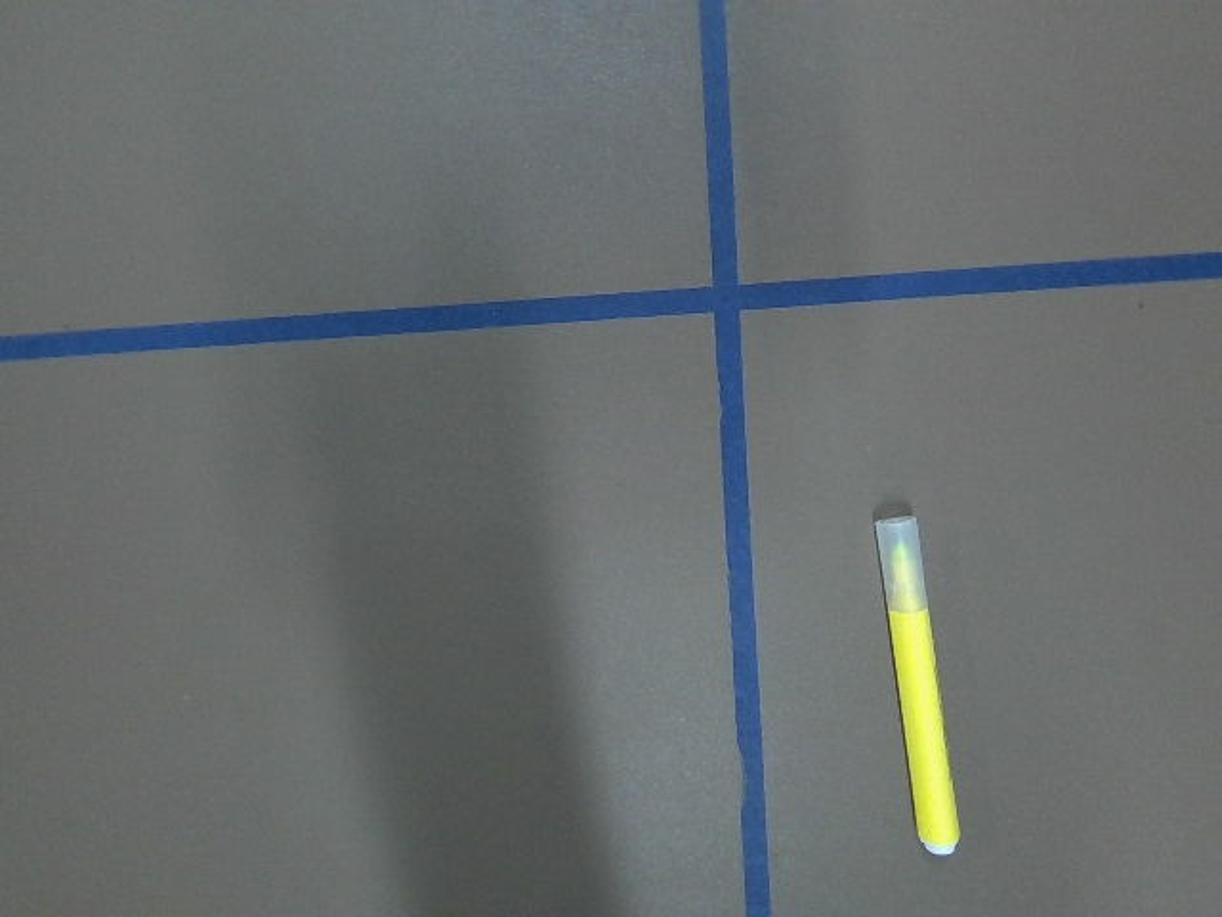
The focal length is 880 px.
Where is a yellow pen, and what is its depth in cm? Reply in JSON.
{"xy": [898, 535], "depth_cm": 34.5}
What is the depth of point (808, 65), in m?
0.343
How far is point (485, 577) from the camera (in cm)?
35.9
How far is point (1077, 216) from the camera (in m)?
0.342
